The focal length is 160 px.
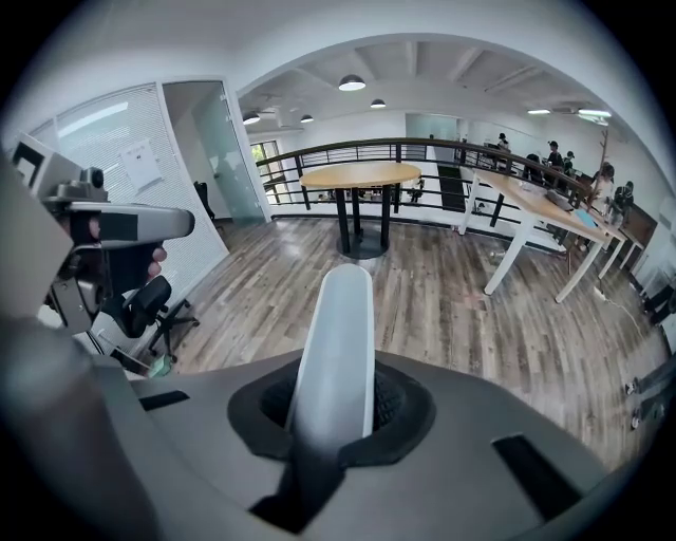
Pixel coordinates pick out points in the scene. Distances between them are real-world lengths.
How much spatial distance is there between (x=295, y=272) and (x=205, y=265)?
49.87 inches

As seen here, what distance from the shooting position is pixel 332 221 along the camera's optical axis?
2145 mm

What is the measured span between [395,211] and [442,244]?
73.7cm

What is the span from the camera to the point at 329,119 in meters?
5.128

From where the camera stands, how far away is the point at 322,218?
2.266 m

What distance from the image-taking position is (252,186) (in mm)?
2146

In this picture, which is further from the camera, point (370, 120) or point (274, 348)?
point (370, 120)

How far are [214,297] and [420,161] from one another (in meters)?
2.663

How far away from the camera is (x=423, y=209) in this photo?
1903mm

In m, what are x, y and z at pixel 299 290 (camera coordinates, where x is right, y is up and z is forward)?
(-0.308, -0.185, 1.319)

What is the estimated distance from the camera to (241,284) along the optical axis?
1.480 meters

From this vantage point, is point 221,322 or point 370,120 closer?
point 221,322

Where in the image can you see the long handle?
[333,348]

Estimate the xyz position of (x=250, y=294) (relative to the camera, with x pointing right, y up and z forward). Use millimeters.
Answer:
(-784, -241, 1363)

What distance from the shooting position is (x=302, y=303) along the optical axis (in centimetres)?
120.9

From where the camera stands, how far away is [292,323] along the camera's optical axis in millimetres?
1087

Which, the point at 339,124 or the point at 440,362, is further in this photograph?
the point at 339,124

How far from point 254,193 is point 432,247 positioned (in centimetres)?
258.8
